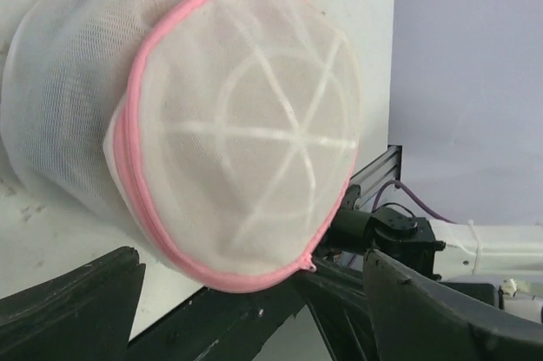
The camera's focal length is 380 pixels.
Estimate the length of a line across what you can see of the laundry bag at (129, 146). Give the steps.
Actual size ≈ 19.8 cm
Edges: (5, 146), (357, 146)
Size in pixels = 357 − 5 = 352 px
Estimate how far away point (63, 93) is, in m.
0.158
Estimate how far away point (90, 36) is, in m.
0.153
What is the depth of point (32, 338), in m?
0.080
